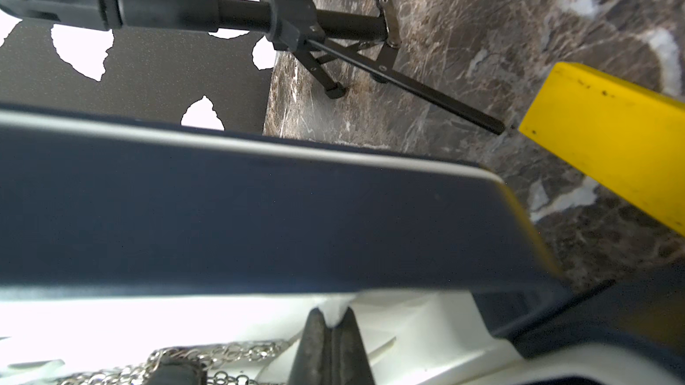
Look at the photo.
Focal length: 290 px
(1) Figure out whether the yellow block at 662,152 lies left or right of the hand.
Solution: Right.
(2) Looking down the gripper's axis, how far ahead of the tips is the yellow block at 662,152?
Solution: 1.7 centimeters.
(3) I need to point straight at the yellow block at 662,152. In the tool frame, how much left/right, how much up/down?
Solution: Right by 10.0 centimeters, up by 4.8 centimeters.
